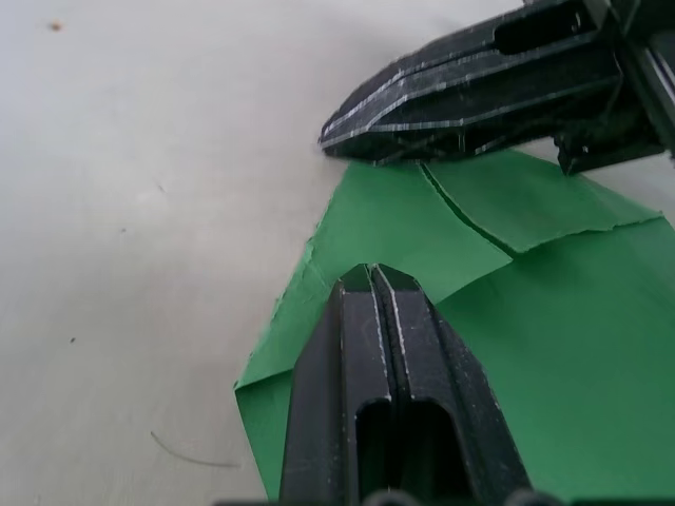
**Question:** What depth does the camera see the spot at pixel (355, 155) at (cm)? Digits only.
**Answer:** 11.6

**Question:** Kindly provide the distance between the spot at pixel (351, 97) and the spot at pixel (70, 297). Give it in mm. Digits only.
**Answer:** 85

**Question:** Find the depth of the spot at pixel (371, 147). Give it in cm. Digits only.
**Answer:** 11.2

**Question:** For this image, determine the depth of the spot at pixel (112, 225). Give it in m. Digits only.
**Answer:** 0.100

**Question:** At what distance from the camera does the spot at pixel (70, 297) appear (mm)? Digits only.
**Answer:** 90

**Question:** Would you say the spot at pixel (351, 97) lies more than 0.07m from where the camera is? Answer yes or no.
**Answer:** yes

